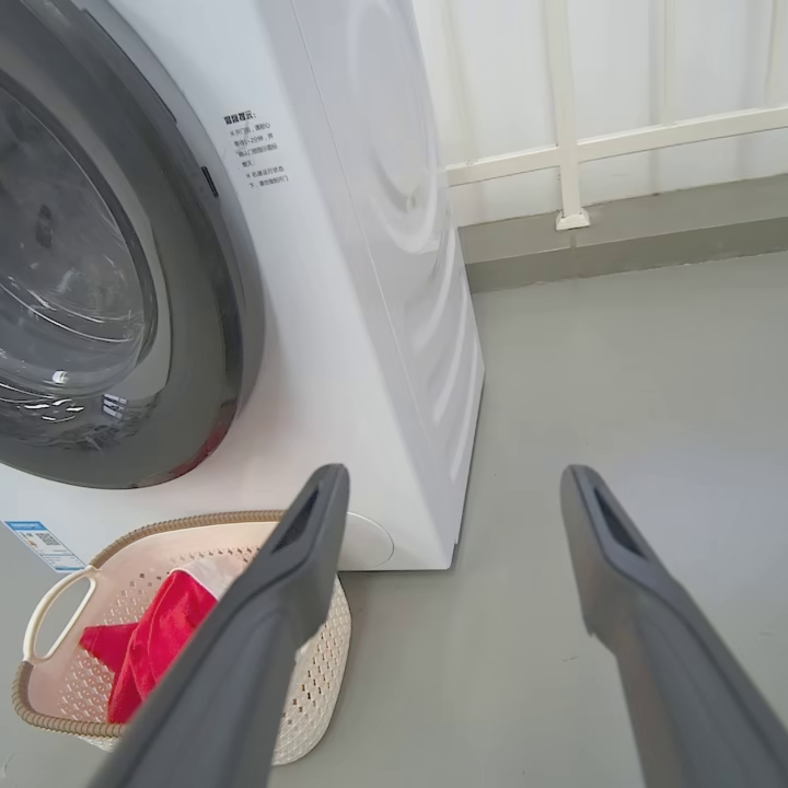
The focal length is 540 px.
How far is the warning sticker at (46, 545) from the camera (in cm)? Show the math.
Actual size: about 10.2 cm
Endpoints: (20, 521), (73, 571)
Size in pixels = sqrt((73 - 20)^2 + (571 - 521)^2) = 73 px
Distance = focal length * actual size / size in pixels = 540 * 10.2 / 73 = 75.5 cm
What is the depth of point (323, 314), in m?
0.440
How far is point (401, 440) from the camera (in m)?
0.520
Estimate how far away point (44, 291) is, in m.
0.514
